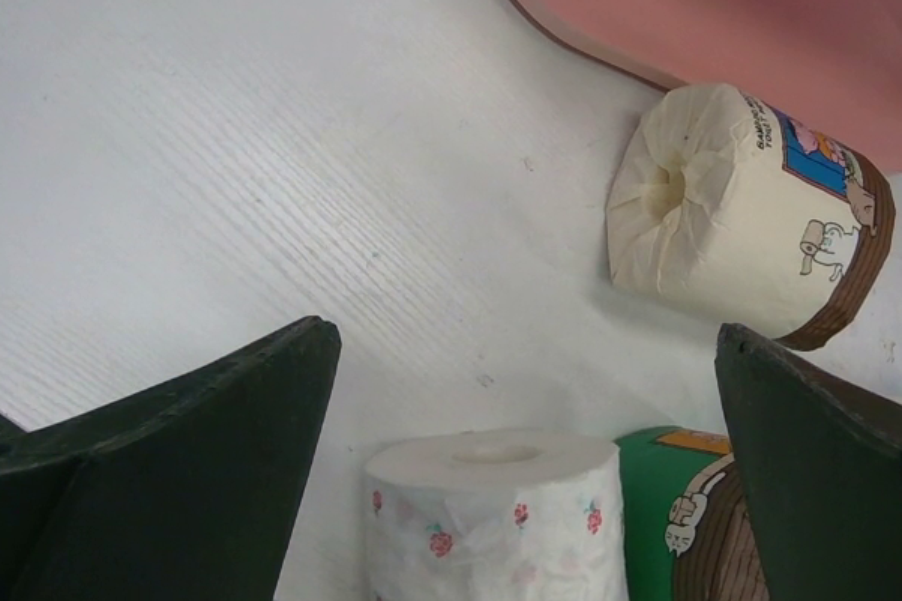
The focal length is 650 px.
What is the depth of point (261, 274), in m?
0.301
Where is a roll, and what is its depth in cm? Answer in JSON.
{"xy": [493, 504], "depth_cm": 23.2}
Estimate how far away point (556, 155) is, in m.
0.370
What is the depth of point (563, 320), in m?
0.364
